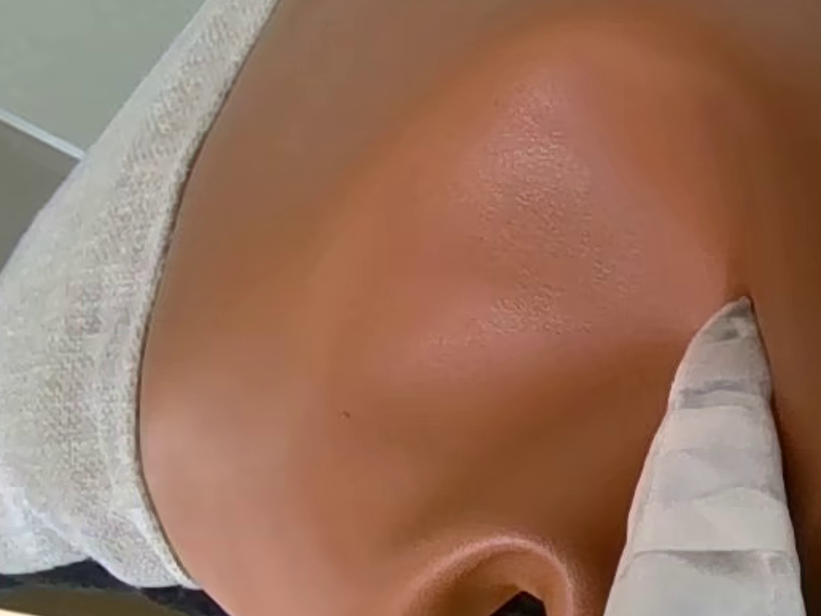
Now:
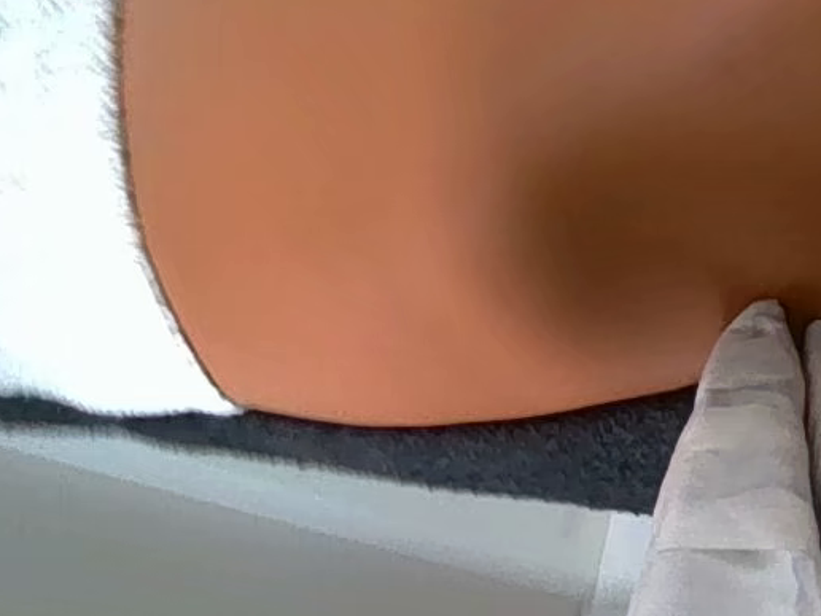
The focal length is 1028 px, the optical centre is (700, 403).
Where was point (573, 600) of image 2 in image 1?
hidden
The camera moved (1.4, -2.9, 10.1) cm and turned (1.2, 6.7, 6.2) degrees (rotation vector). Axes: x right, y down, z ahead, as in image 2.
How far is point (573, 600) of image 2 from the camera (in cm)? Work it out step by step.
In image 1: hidden, so can't triangulate
Estimated depth ≈ 76.6 cm
